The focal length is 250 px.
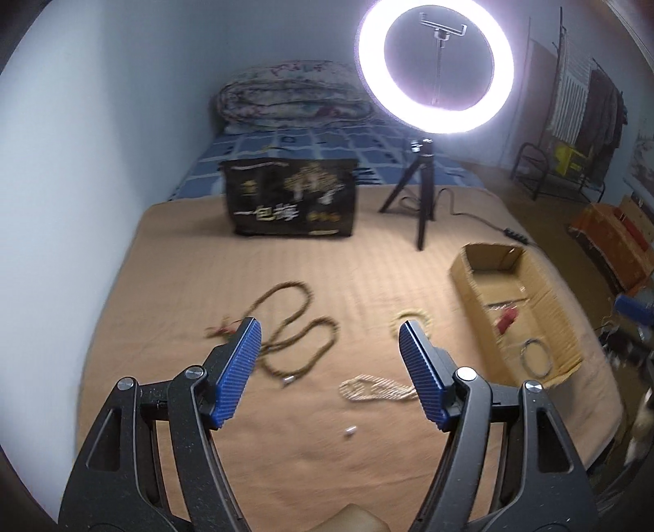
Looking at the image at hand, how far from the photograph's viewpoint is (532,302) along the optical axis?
1.114 feet

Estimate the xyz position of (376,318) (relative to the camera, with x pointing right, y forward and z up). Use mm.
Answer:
(68, 341, -85)

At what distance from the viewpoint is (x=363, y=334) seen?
32.3 cm

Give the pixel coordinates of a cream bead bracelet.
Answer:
[410,317]

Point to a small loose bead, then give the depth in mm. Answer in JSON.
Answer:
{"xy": [350, 429], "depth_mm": 231}

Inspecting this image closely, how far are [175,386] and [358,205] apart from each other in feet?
1.71

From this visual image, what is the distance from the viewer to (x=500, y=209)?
23.32 inches

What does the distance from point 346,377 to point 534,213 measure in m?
1.74

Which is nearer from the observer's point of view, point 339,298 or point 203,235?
point 339,298

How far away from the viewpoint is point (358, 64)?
0.29 metres

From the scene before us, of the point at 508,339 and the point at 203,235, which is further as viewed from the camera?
the point at 203,235

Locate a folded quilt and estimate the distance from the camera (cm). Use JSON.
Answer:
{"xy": [290, 98], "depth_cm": 91.1}

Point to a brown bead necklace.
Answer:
[314,323]

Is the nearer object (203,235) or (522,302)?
(522,302)

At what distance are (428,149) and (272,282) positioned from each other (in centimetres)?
34.4

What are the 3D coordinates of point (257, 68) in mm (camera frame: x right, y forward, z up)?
(-296, 813, 797)

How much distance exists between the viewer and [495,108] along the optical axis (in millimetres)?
294

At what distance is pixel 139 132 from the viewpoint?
1.368 ft

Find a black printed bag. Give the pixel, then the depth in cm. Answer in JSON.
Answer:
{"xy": [290, 201], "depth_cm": 42.6}

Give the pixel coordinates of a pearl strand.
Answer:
[376,388]

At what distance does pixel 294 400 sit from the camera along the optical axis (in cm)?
25.6

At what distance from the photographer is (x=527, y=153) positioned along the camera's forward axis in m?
1.55

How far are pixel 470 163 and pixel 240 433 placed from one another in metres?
2.20
